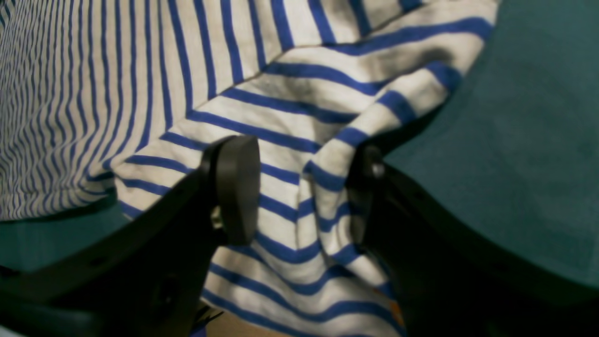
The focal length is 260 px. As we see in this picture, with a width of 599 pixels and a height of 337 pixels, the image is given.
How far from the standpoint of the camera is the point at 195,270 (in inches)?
3.16

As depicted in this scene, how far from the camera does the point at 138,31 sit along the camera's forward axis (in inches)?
6.31

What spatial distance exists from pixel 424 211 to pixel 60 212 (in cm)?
26.1

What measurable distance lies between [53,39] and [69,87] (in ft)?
0.14

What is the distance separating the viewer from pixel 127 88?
0.17 m

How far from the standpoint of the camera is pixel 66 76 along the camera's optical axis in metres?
0.19

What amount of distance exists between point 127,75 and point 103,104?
30mm

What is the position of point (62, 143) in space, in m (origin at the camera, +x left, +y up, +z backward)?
(0.179, 0.019, -0.191)

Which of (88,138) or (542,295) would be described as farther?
(88,138)

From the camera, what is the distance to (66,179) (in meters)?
0.18

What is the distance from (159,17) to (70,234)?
0.587ft

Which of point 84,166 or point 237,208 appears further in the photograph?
point 84,166

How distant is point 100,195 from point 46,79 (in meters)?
0.11

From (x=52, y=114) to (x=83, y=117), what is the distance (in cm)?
3.4

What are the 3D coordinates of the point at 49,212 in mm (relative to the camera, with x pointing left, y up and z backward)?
(193, -34, -195)

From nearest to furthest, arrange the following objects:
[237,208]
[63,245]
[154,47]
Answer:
[237,208] < [154,47] < [63,245]

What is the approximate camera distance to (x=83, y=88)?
182 mm

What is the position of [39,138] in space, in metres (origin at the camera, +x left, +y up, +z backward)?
(0.207, 0.024, -0.201)

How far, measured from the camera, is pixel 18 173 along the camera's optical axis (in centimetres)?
21.2

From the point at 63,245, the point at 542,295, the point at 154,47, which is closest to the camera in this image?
the point at 542,295

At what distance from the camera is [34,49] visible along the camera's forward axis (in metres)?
0.20

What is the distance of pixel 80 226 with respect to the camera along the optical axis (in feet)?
0.64

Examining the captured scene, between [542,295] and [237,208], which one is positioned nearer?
[542,295]
